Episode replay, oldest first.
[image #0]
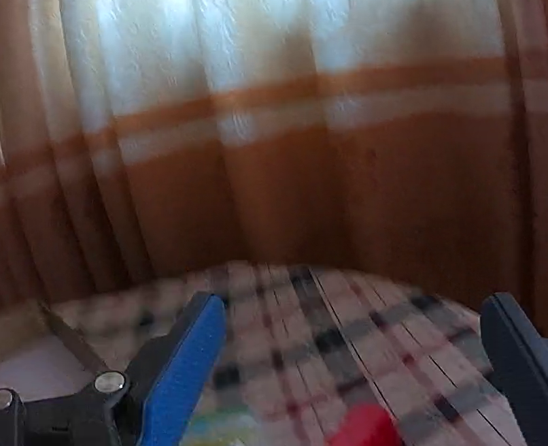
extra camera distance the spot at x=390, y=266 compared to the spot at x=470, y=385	28.8 cm
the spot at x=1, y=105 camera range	56.0 cm
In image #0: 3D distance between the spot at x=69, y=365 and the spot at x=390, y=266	38.2 cm
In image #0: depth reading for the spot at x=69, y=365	33.5 cm
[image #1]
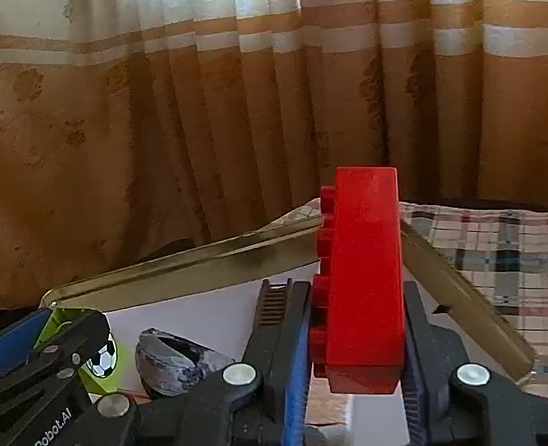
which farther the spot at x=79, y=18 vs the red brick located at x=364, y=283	the spot at x=79, y=18
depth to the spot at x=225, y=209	112.4 cm
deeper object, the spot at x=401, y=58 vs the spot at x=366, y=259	the spot at x=401, y=58
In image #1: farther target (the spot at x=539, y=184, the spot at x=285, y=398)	the spot at x=539, y=184
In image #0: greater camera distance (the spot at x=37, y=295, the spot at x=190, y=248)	the spot at x=37, y=295
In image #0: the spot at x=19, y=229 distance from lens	69.5 cm
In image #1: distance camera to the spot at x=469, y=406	6.8 cm
